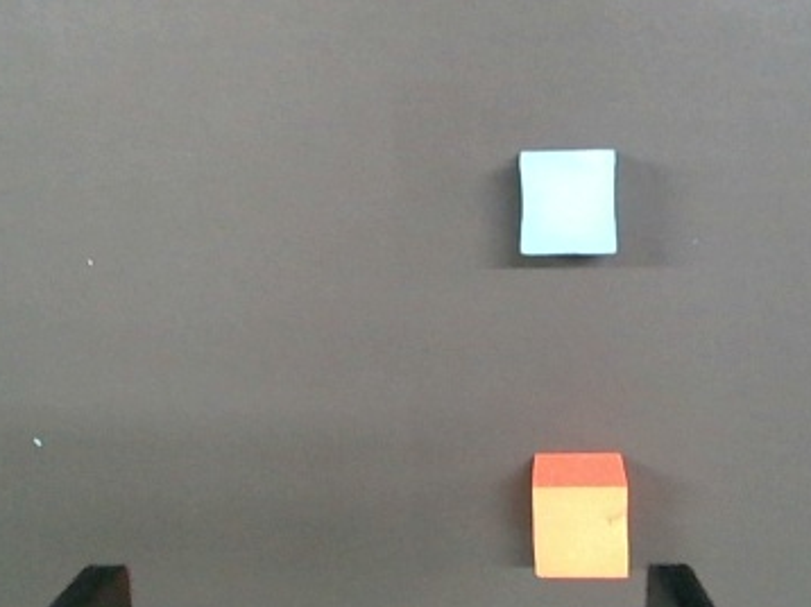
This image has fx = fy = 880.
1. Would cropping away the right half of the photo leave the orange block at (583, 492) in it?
No.
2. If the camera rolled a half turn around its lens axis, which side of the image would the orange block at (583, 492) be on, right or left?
Left.
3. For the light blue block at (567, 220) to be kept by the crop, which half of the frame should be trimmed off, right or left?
Left.
